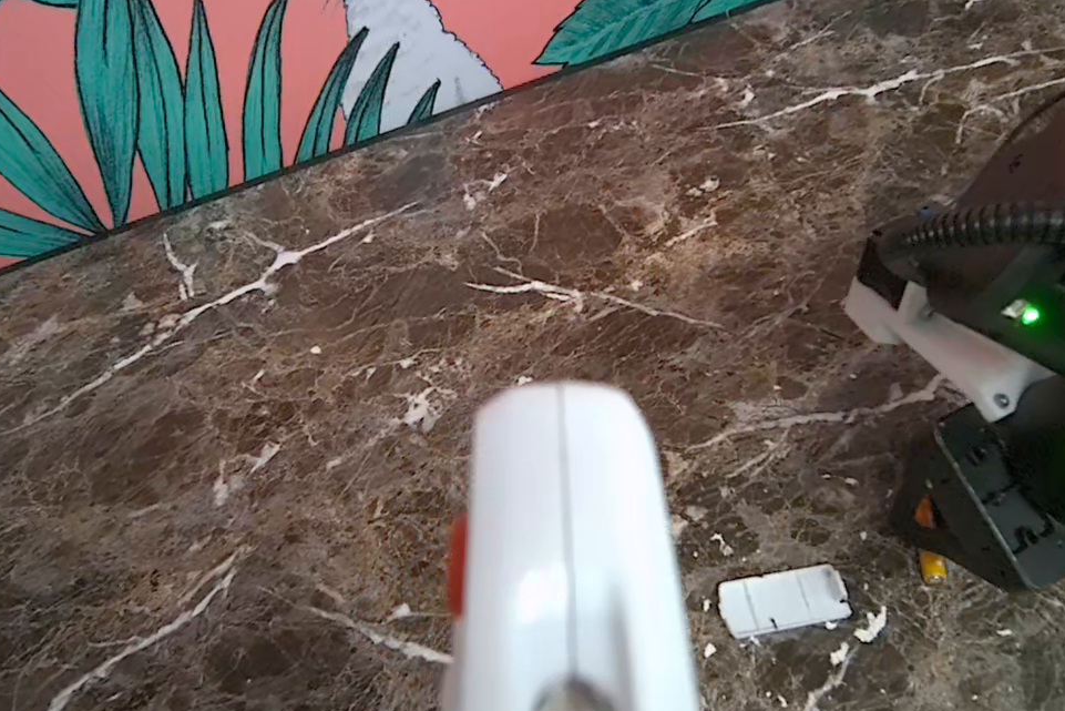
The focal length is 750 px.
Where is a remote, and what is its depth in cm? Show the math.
Pixel: (785, 602)
Edges: (720, 613), (846, 592)
Size in the image = sqrt((846 - 720)^2 + (613 - 592)^2) = 128 px
Real size ≈ 6.3 cm
Distance = focal length * real size / size in the image = 750 * 6.3 / 128 = 36.9 cm
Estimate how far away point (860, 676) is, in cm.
34.6
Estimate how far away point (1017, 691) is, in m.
0.34
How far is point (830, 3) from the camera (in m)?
0.69
